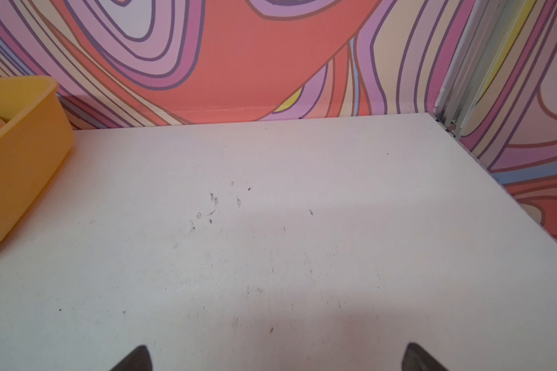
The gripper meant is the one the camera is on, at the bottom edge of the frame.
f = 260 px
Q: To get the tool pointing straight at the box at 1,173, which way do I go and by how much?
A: 24.2 centimeters to the left, then 1.7 centimeters up
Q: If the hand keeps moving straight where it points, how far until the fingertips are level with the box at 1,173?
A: about 14.7 centimeters
